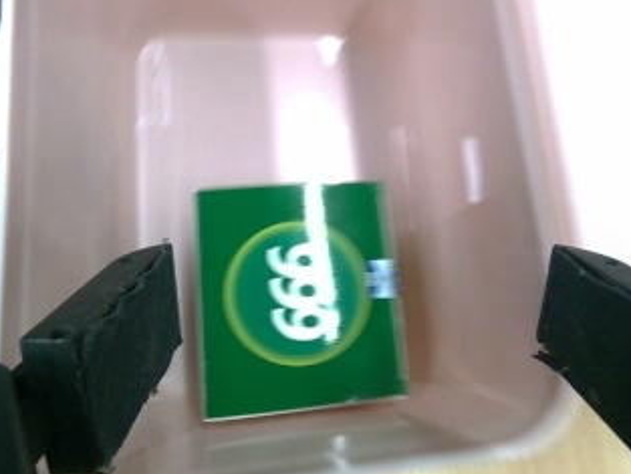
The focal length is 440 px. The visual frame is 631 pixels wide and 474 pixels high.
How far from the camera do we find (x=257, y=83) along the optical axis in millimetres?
281

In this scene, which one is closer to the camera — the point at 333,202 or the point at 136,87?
the point at 333,202

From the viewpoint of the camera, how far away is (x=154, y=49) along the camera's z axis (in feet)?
0.90

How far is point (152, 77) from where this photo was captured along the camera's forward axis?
27.1 centimetres

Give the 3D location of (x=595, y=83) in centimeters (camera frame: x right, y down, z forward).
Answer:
(20.7, -11.3, 31.8)

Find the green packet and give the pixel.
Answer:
(297,299)

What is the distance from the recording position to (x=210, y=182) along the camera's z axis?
263mm

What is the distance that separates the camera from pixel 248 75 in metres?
0.28

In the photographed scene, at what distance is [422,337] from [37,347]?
21.1 centimetres

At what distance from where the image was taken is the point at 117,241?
0.755ft

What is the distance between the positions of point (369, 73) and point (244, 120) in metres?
0.09

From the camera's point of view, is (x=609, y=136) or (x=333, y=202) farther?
(x=609, y=136)

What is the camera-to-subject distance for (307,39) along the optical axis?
29.2 centimetres

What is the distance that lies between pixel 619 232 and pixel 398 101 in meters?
0.18

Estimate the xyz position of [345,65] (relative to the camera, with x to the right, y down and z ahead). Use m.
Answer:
(0.020, -0.114, 0.292)

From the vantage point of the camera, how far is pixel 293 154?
10.82 inches

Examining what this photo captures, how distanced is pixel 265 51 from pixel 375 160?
0.10 meters

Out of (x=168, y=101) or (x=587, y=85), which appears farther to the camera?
(x=587, y=85)
